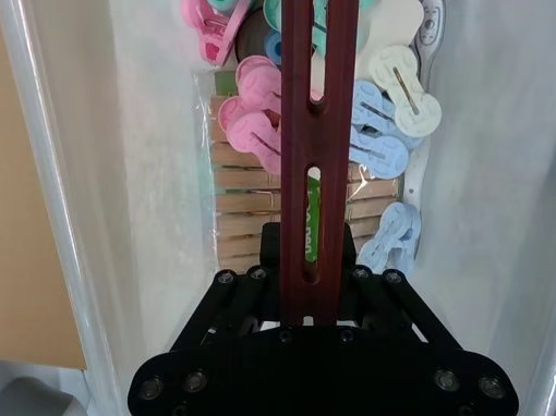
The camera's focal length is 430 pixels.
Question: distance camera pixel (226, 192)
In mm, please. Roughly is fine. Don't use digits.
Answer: Two hundred seventy-five millimetres.

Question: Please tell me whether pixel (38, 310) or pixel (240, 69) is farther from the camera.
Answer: Pixel (38, 310).

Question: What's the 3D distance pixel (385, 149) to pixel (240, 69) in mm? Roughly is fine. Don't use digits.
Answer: Ninety-seven millimetres.

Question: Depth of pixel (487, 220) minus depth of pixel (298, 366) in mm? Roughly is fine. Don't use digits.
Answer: One hundred fifty-nine millimetres.

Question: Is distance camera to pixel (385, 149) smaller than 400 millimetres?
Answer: Yes.

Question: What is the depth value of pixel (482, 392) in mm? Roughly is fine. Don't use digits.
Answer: One hundred ten millimetres.

